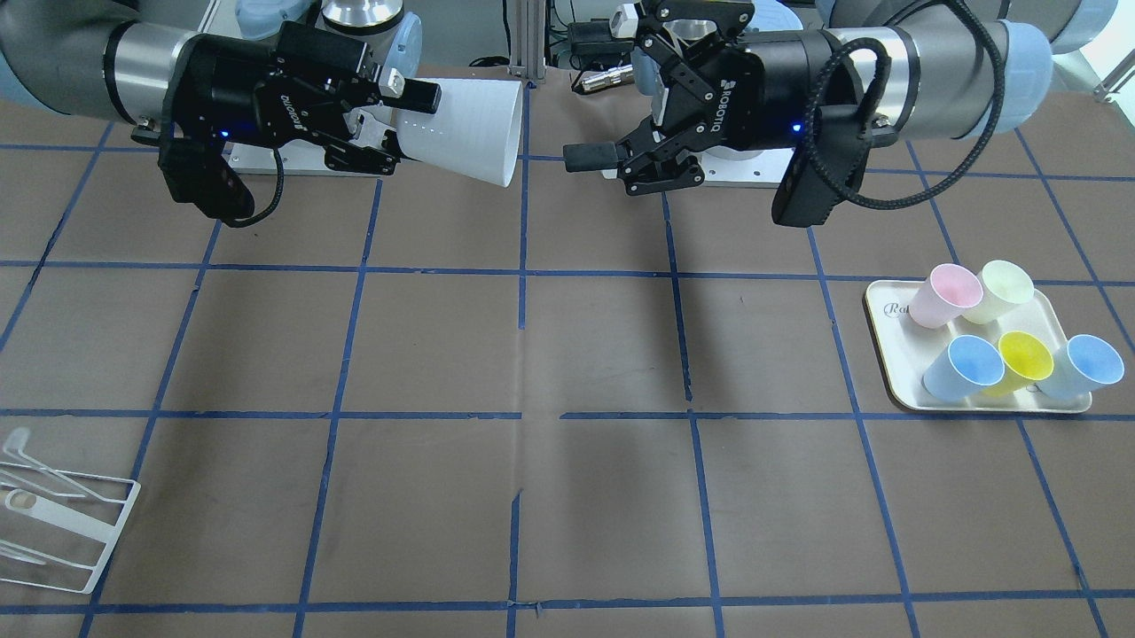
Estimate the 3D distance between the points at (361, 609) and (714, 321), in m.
0.615
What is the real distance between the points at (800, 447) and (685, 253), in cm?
34.6
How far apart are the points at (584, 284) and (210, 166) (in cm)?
60.8
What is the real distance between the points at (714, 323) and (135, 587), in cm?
82.0
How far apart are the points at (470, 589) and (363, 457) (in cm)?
22.1
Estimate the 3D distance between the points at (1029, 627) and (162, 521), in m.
1.065
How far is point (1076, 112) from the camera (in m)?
1.223
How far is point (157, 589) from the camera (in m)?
0.720
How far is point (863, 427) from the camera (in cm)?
86.5
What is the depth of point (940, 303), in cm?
89.6
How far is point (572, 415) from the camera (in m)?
0.857
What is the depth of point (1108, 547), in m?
0.799
